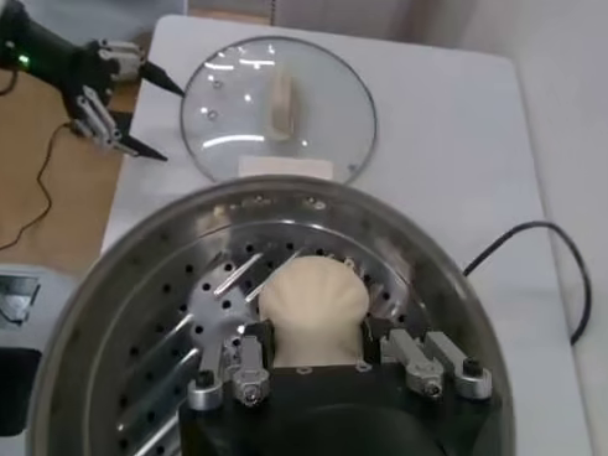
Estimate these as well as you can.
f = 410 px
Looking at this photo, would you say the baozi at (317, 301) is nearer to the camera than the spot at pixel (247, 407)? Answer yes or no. No
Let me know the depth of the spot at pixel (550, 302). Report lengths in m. 0.510 meters
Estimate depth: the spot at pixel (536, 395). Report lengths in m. 0.468 meters
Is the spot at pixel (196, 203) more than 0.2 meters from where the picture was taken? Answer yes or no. Yes
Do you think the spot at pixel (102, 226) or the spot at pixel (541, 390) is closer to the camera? The spot at pixel (541, 390)
